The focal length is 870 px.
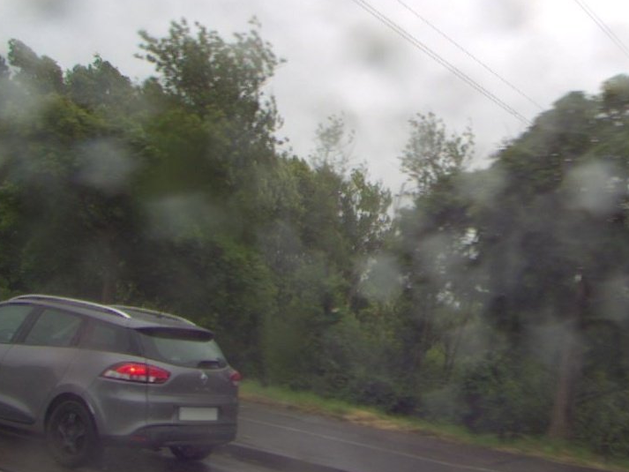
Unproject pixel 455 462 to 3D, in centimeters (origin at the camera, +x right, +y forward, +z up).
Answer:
(168, 1001, -258)

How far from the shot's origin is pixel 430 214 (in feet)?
41.2

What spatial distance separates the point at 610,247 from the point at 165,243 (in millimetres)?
8778

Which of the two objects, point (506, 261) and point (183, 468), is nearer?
point (183, 468)

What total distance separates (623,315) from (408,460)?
3479mm

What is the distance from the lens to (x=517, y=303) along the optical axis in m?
12.2

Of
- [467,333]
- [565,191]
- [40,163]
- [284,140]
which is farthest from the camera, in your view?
[284,140]

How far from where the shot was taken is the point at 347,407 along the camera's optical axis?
13116 mm

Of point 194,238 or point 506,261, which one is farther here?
point 194,238

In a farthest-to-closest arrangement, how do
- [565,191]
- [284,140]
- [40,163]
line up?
[284,140]
[40,163]
[565,191]

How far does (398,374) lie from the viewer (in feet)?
55.5

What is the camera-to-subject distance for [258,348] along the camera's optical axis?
18.9m

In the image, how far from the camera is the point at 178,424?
292 inches

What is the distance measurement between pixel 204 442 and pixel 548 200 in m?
5.39

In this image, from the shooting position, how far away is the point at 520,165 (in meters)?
10.3

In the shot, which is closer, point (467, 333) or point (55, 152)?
point (55, 152)

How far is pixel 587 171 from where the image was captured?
9.61 m

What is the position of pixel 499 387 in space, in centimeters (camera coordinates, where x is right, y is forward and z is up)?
(336, 1530, -262)

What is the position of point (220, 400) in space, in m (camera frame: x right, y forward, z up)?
(-0.82, 7.76, -1.42)

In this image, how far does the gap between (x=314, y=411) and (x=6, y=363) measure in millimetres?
5587

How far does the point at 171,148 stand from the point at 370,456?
717 centimetres

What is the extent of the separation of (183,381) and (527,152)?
506 centimetres

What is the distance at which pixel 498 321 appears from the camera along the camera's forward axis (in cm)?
1250
